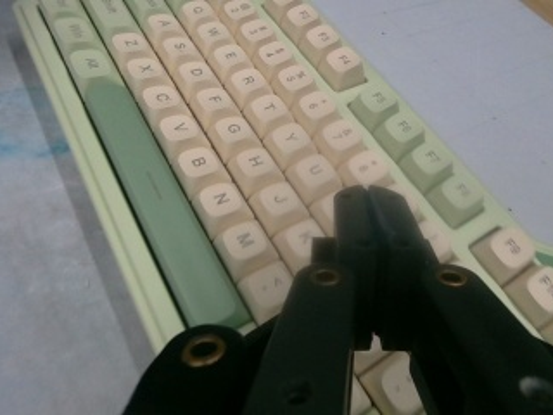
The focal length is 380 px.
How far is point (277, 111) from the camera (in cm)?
16.3
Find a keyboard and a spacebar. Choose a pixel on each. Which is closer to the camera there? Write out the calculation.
Keyboard: pixel (232, 116), depth ≈ 15.8 cm
Spacebar: pixel (194, 272), depth ≈ 12.2 cm
Depths: 12.2 < 15.8
Closer: spacebar
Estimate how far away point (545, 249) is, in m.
0.15
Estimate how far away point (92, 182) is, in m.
0.14
